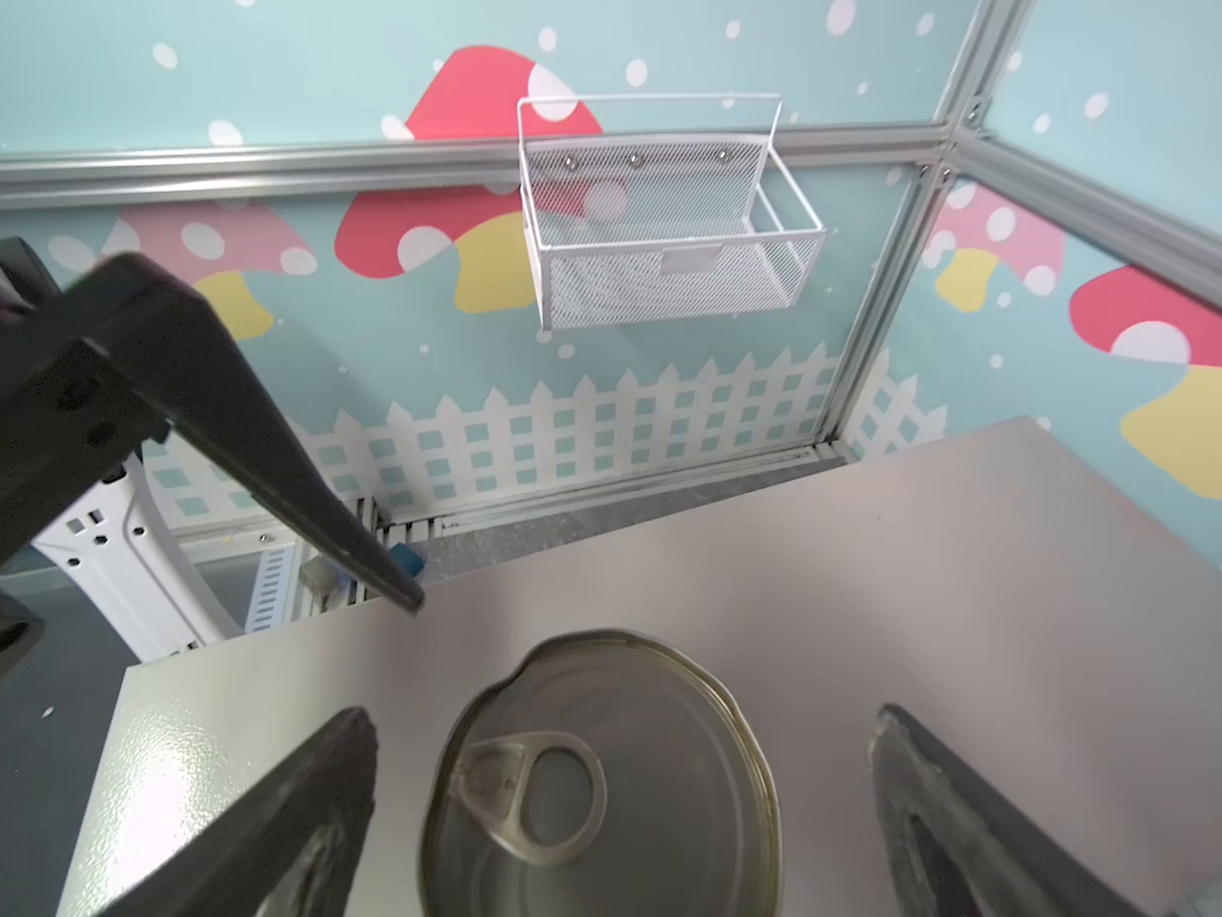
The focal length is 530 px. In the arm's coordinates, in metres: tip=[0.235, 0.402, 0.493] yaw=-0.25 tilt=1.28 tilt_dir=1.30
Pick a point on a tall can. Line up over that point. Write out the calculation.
Tall can: pixel (604, 803)
Spot straight below the gripper: (606, 791)
Error right in the image ≈ 0.000 m
Error up in the image ≈ -0.002 m
Image right, in the arm's axes = (cos(yaw), sin(yaw)) = (cos(-0.25), sin(-0.25)) = (0.969, -0.247)
Image up, in the arm's axes = (-sin(yaw), cos(yaw)) = (0.247, 0.969)
Move = error right * image right + error up * image up = 0.000 * (0.969, -0.247) + (-0.002) * (0.247, 0.969) = (0.000, -0.002) m
Goal = tip + move = (0.235, 0.402) + (0.000, -0.002) = (0.235, 0.400) m
Distance to move = sqrt(0.000^2 + (-0.002)^2) = 0.002 m
Already lined up (within 0.02 m)? 0.002 < 0.02, so yes
